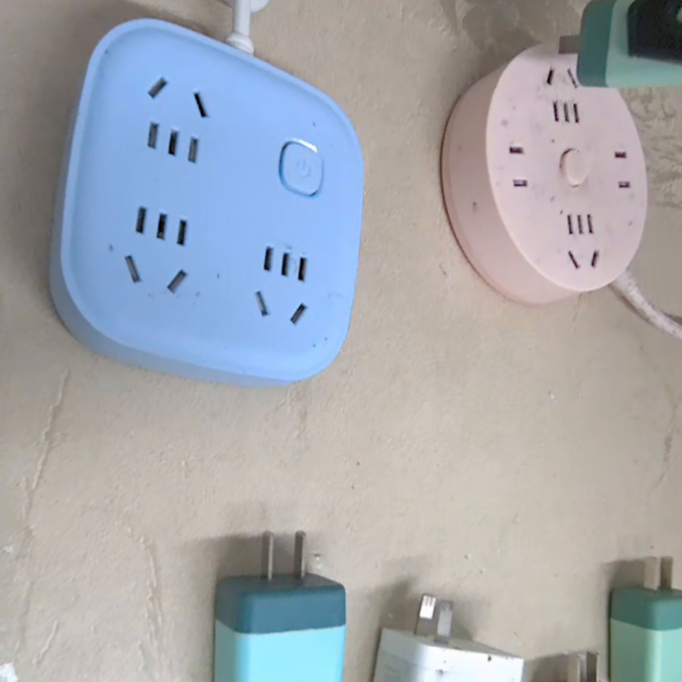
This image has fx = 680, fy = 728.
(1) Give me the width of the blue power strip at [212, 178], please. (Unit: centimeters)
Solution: ~9.0 centimeters
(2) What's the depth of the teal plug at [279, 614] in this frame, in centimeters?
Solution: ~22.5 centimeters
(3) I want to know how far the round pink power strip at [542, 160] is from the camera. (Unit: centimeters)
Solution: ~28.6 centimeters
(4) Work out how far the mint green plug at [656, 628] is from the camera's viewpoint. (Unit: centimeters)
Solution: ~32.1 centimeters
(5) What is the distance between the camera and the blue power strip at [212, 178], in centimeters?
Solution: ~20.1 centimeters
